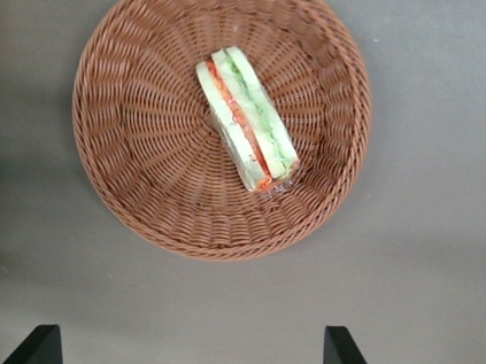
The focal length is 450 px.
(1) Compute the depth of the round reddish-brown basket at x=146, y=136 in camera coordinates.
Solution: 48.4 cm
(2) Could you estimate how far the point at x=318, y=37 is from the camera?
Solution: 42.4 cm
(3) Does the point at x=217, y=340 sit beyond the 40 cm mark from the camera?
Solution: yes
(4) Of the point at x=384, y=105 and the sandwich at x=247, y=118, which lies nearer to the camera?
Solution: the sandwich at x=247, y=118
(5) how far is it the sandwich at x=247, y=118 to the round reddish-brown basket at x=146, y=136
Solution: 14.0 cm
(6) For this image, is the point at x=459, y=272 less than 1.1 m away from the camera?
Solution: yes
